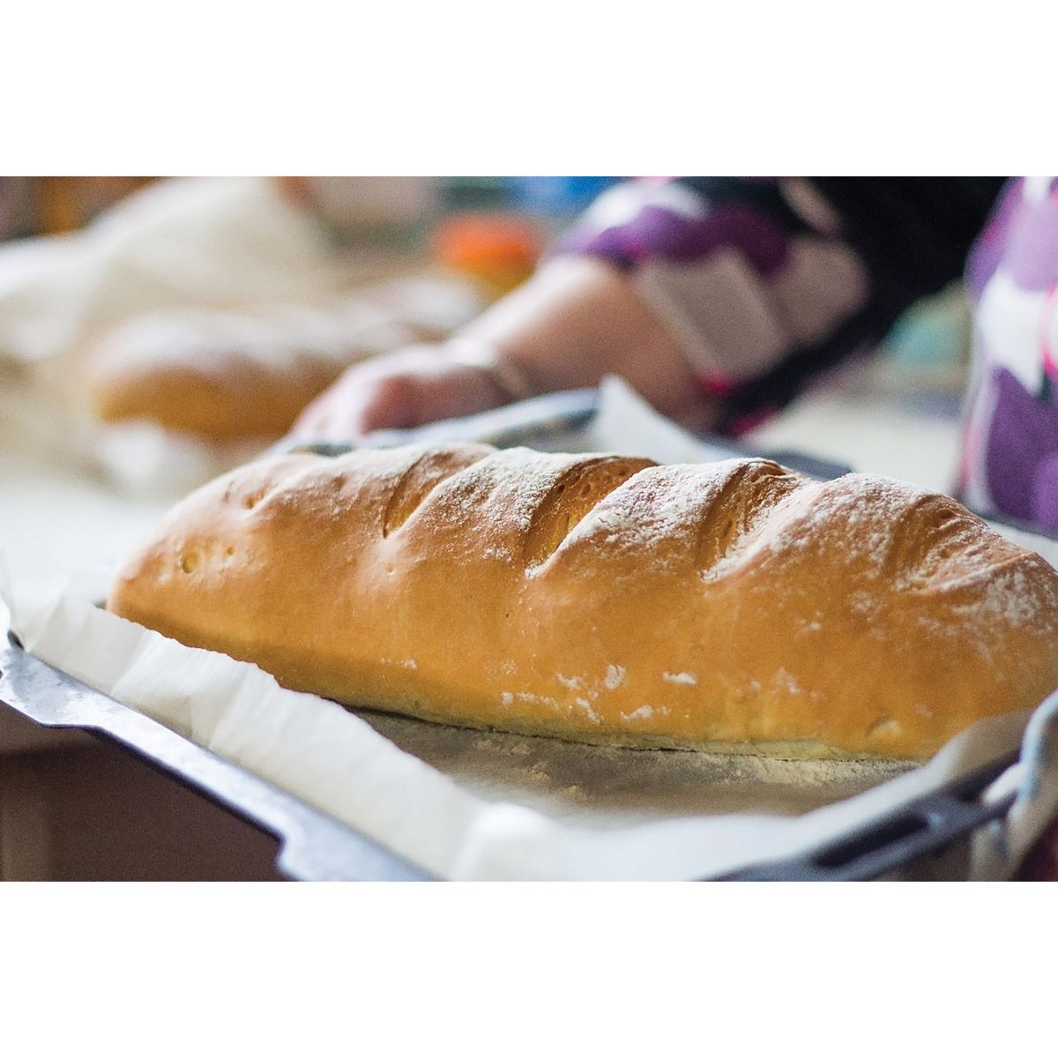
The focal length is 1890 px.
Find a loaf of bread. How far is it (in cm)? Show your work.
Position in the image: (257, 355)
Edge pixels: (89, 397), (480, 301)
Apparent span = sqrt((480 - 89)^2 + (397 - 301)^2) = 403 px
Physical span ≈ 28.0 cm
Depth = focal length * physical span / apparent span = 1890 * 28.0 / 403 = 131.3 cm
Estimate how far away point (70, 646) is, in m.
0.813
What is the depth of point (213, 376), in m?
1.267
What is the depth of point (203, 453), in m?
1.232
